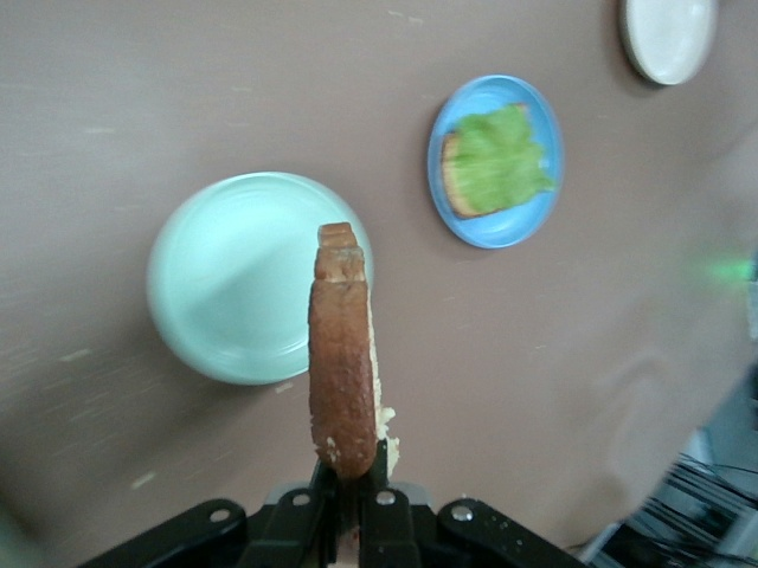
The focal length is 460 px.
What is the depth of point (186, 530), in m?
0.103
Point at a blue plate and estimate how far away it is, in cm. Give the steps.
Position in the image: (506, 227)
Edge pixels: (495, 76), (495, 247)
Size in pixels = 247 - 76 = 171 px
Physical size: about 19.7 cm
Distance = focal length * physical size / size in pixels = 460 * 19.7 / 171 = 53.0 cm
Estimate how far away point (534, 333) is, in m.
0.644
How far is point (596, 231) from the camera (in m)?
0.670
